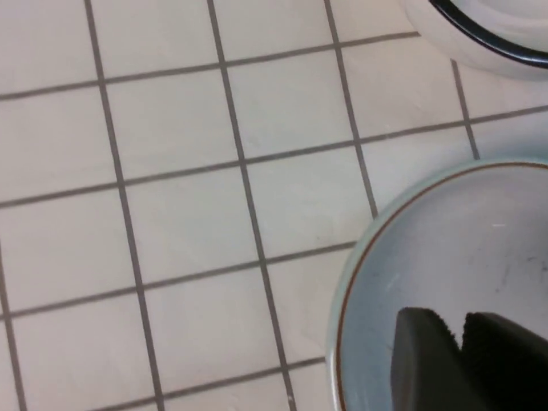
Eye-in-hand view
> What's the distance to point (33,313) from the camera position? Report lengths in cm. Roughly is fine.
18 centimeters
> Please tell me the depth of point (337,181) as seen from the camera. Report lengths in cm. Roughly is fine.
20 centimeters
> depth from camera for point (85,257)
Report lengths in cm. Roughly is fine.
19 centimeters
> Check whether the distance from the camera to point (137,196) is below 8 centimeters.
no
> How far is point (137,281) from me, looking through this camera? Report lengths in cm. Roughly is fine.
19 centimeters
